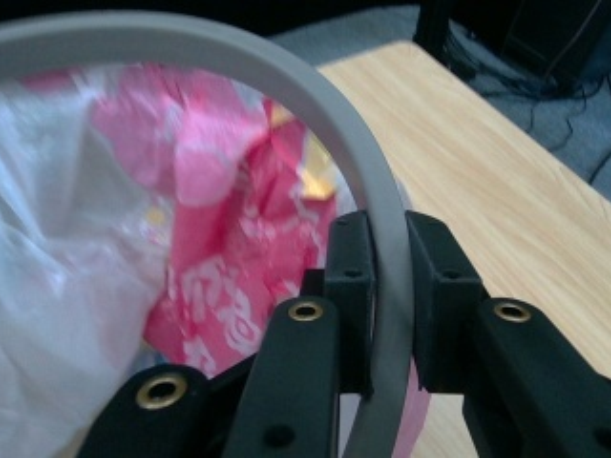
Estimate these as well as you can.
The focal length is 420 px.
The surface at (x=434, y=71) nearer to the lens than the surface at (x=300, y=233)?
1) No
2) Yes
1) No
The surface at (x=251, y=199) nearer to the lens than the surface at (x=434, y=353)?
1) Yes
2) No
2) No
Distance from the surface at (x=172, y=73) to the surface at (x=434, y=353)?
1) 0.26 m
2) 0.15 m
2) 0.15 m
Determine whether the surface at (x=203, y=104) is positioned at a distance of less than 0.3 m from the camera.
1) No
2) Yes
2) Yes
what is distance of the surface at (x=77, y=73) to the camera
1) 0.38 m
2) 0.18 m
2) 0.18 m
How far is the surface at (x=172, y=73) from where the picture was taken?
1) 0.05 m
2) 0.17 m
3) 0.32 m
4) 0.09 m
2) 0.17 m
